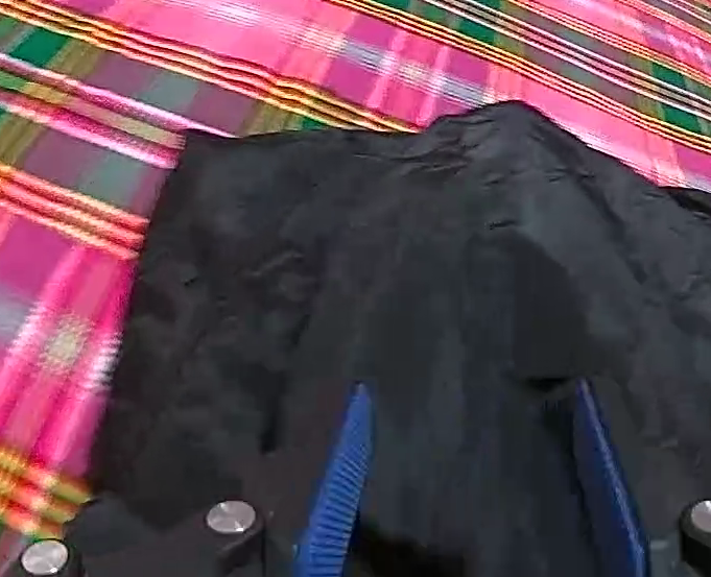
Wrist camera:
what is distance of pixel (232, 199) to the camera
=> 23.6 centimetres
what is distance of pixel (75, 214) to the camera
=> 29.3 centimetres
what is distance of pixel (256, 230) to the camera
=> 23.0 centimetres
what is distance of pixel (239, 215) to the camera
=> 23.2 centimetres
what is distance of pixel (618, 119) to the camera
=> 46.0 centimetres
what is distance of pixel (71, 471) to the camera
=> 22.4 centimetres
